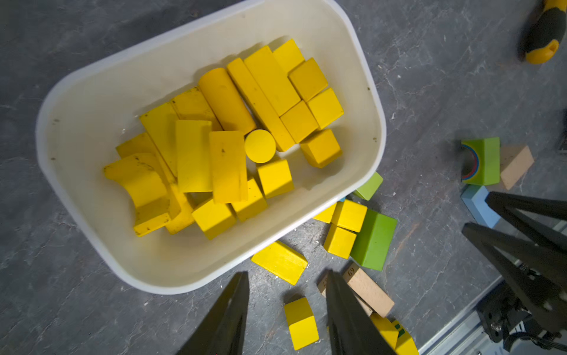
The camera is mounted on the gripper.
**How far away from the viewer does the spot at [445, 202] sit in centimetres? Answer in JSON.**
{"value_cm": 28.3}

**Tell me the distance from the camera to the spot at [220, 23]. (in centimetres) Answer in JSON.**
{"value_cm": 14.3}

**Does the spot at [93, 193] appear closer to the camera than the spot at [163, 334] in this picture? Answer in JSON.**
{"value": true}

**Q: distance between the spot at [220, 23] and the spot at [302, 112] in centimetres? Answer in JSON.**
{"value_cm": 9.4}

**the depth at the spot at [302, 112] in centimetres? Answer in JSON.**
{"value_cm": 19.4}

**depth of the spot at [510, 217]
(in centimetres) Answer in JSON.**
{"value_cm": 19.1}

